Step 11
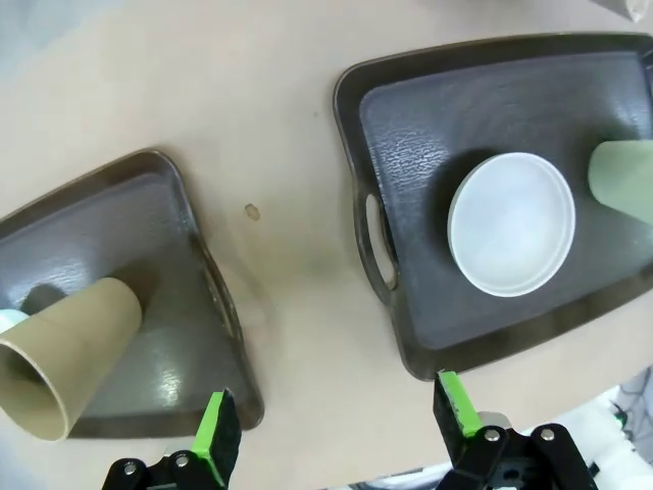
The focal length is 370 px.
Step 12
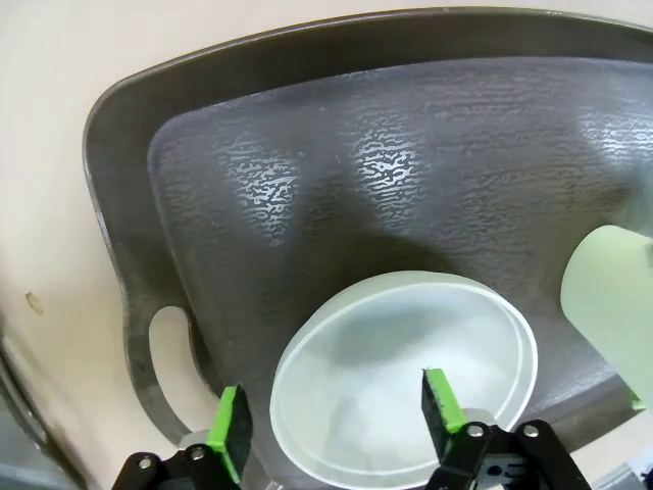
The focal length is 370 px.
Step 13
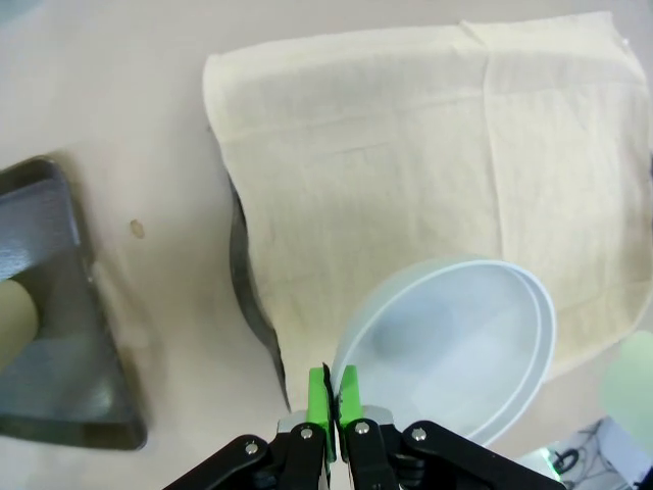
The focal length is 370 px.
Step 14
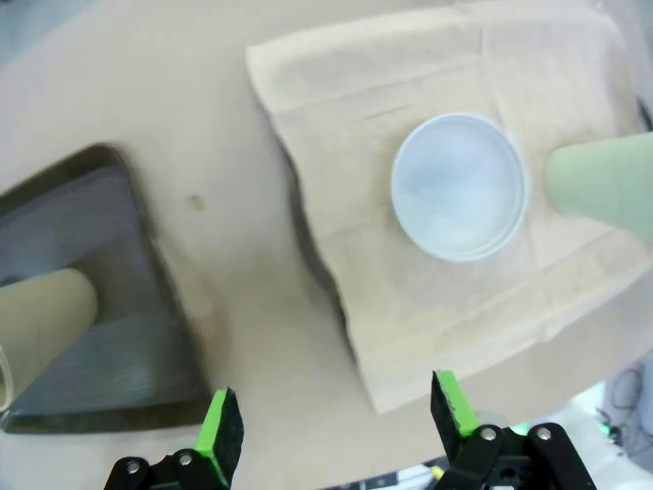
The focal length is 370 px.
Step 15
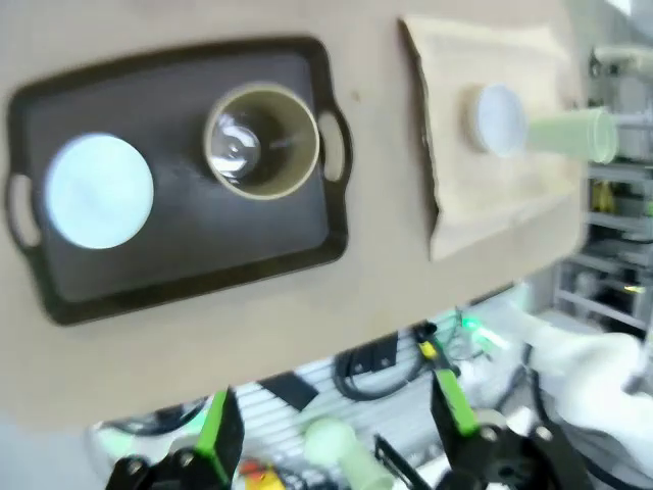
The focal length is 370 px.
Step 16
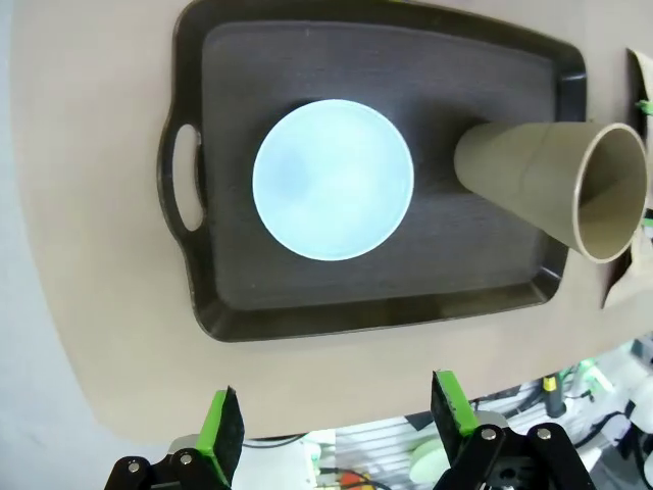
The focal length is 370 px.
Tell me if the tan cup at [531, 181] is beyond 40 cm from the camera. No
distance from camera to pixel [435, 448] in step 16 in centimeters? Roughly 66.7 cm.
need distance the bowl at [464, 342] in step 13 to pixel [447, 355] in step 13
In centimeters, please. I get 1.1 cm.
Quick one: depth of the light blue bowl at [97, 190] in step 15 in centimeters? 33.5 cm from the camera.
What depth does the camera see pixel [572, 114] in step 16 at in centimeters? Around 35.4 cm.
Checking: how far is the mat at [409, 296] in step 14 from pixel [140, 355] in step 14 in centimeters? It comes to 26.6 cm.
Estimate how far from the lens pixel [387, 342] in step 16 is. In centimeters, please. 40.0 cm, roughly.
